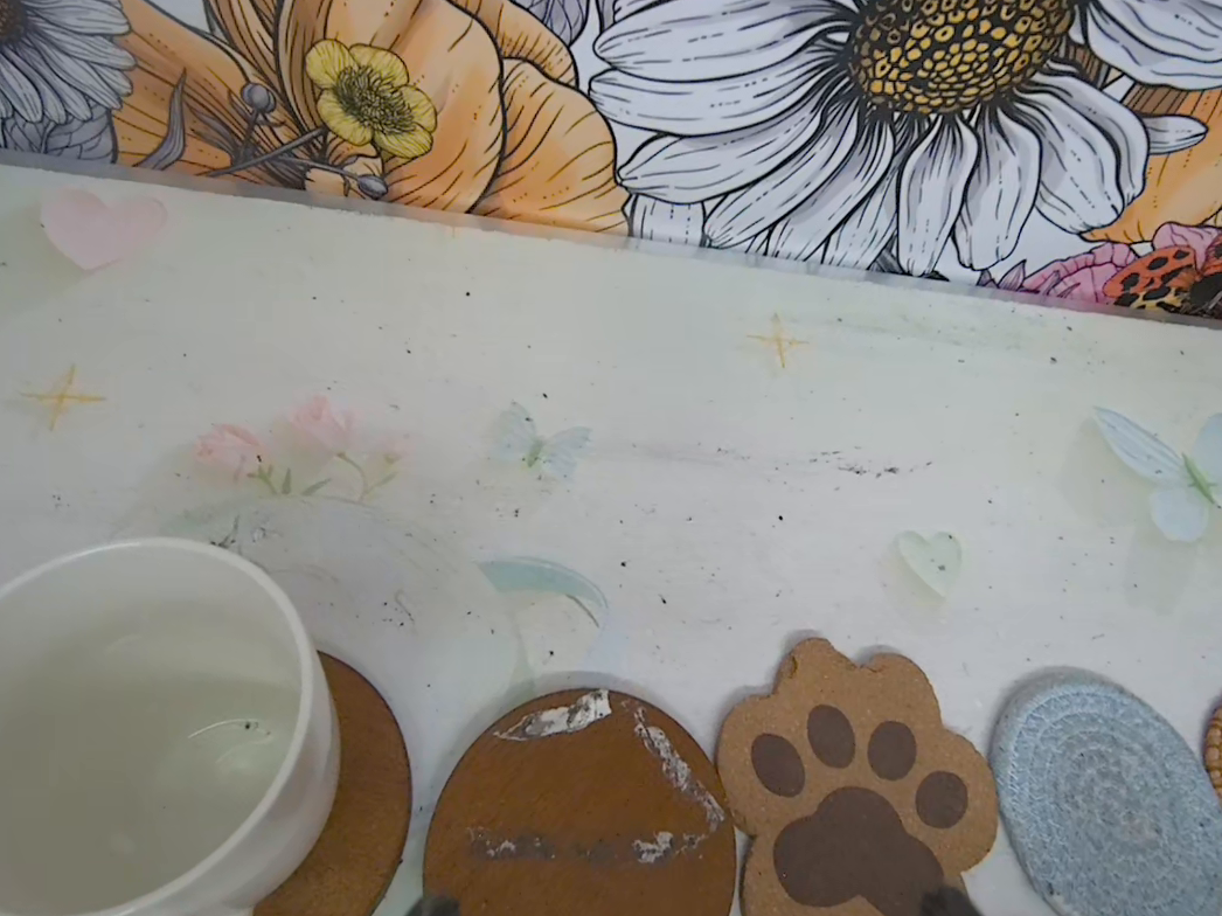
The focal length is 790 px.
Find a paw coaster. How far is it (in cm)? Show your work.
Pixel: (858, 788)
Endpoints: (726, 793), (995, 837)
Size in the image = √((995 - 726)² + (837 - 793)²) = 273 px
Physical size ≈ 11.1 cm
Distance from the camera = focal length · physical size / size in the image = 790 · 11.1 / 273 = 32.1 cm
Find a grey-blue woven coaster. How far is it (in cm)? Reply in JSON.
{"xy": [1115, 821], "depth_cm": 32.9}
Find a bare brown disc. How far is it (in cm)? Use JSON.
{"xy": [320, 904], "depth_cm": 25.0}
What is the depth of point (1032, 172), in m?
0.442
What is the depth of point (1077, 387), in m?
0.464
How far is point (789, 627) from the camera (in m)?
0.347
